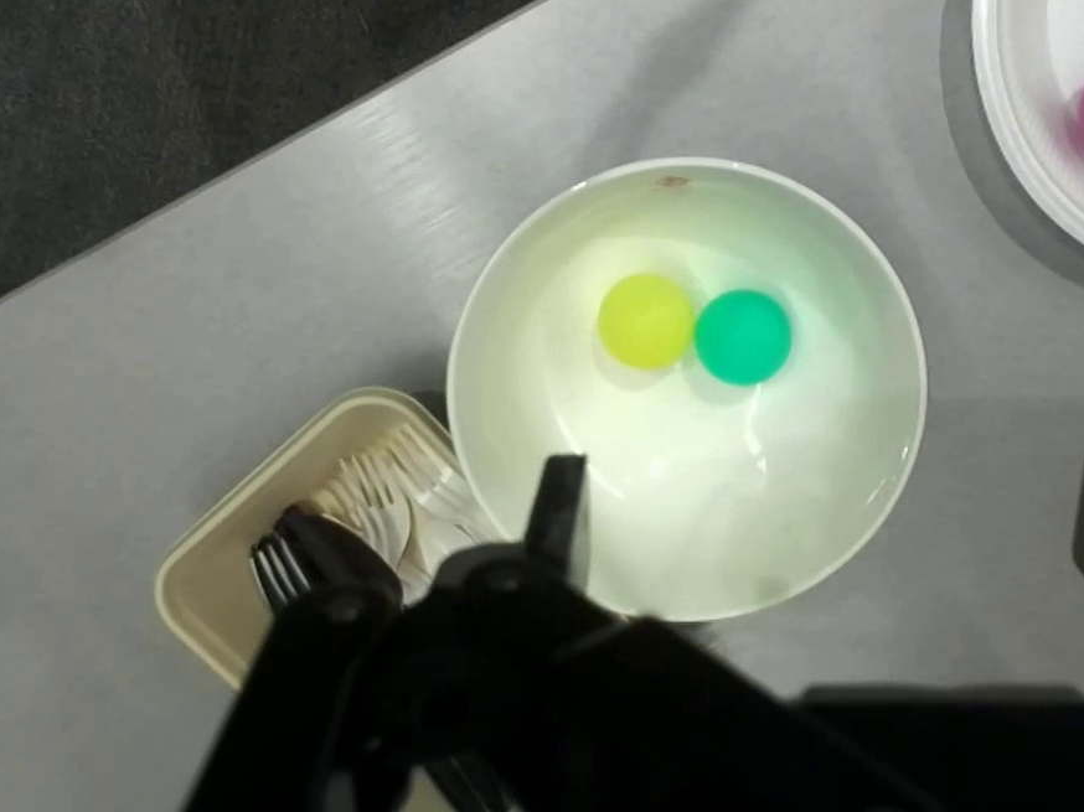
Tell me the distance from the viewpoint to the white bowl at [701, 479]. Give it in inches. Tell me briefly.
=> Somewhere near 15.8in.
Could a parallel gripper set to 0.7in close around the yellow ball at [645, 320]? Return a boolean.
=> False
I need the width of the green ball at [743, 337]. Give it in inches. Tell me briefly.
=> Something like 1.5in.
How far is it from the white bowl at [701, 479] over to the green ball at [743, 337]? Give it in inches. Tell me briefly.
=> It comes to 2.9in.
